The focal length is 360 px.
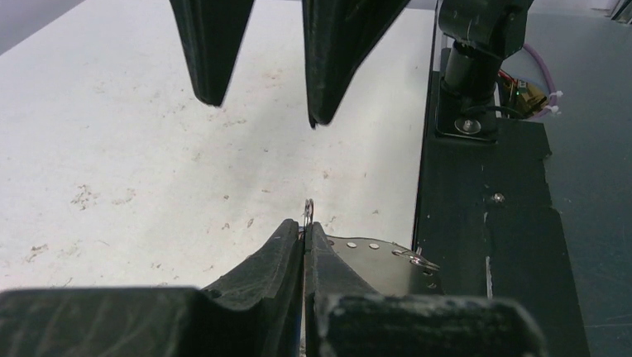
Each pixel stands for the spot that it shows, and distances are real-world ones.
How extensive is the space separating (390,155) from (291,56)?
252 millimetres

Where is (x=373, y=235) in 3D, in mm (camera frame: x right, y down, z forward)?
(55, 54, 341)

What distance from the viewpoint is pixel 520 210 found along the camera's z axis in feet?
1.151

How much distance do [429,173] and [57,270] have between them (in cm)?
38.0

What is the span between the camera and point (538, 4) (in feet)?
2.091

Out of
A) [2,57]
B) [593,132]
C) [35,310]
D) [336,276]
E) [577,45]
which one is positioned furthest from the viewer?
[2,57]

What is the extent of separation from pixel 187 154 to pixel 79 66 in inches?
12.03

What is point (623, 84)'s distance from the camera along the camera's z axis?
0.479m

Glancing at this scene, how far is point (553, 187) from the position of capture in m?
0.369

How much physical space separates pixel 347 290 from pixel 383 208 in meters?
0.291

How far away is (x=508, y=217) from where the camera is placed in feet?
1.134

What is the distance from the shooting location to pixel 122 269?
326 mm

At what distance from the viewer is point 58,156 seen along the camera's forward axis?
43.2 centimetres

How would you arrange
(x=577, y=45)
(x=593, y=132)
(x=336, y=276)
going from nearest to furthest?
1. (x=336, y=276)
2. (x=593, y=132)
3. (x=577, y=45)

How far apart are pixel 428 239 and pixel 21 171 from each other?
1.527 ft

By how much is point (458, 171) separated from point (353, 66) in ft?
0.929

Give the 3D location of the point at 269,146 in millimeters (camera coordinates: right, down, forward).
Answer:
(-56, -38, 427)

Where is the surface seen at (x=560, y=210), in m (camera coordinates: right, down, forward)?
(0.242, 0.031, 0.350)

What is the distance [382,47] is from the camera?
568mm

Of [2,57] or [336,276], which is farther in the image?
[2,57]

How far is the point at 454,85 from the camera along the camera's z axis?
447 mm

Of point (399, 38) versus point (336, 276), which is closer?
point (336, 276)

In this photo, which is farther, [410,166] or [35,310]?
[410,166]
